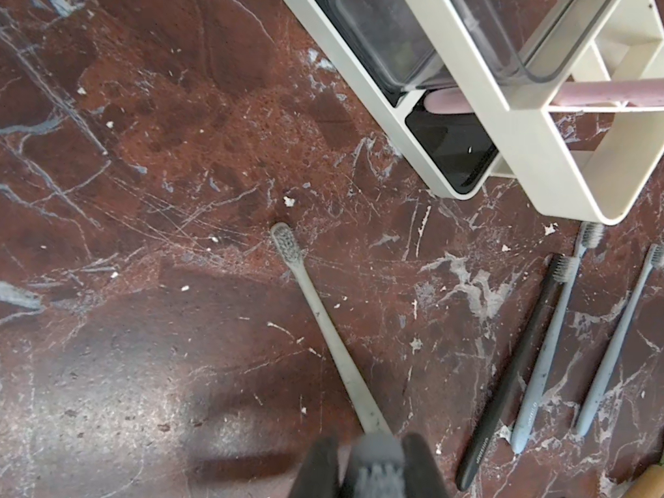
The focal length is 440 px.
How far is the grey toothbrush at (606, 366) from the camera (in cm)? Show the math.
Physical span ≈ 19.2 cm
Edges: (573, 439), (662, 245)
Apparent span = sqrt((662 - 573)^2 + (439 - 245)^2) = 213 px
Distance from the camera = focal length * physical span / apparent span = 440 * 19.2 / 213 = 39.7 cm
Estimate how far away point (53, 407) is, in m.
0.189
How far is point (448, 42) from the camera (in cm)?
16.4
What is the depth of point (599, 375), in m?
0.401
